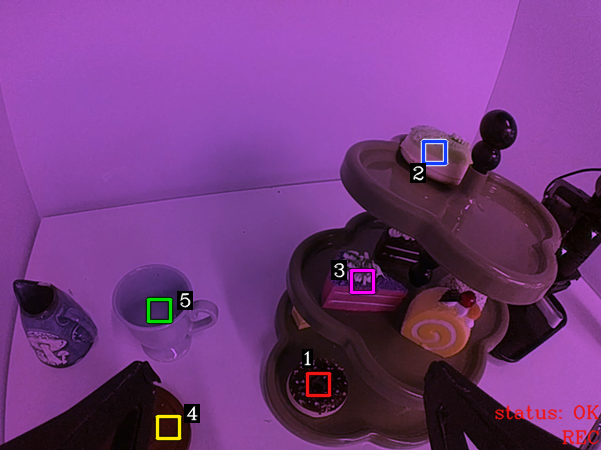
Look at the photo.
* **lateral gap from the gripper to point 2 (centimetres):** right 11.6
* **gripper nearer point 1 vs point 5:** point 1
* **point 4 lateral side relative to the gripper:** left
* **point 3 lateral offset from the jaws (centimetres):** right 5.8
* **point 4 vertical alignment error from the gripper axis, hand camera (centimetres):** down 22.5
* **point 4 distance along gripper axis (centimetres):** 9.0
